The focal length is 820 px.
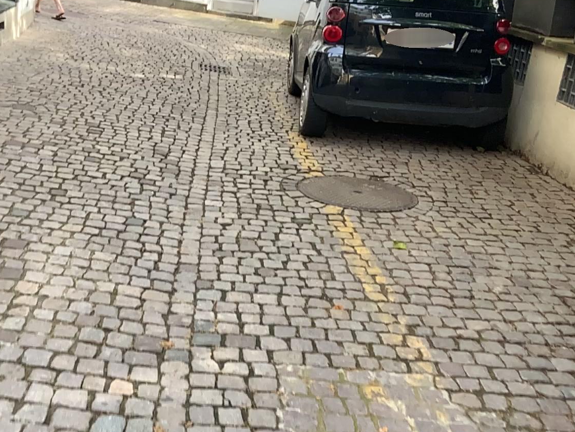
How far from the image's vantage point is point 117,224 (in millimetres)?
4008

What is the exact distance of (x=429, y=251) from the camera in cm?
423

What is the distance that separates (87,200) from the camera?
4256 millimetres

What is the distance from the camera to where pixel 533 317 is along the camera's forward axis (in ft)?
11.7

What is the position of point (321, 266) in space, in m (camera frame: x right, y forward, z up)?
(0.16, 3.85, -0.23)

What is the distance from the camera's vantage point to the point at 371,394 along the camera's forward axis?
9.18ft

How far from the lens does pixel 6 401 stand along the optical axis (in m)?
2.41

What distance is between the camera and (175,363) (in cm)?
282

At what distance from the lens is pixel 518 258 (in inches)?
168

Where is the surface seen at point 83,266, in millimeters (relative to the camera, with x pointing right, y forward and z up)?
(-873, 3452, -218)

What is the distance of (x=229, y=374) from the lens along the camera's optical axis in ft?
9.18
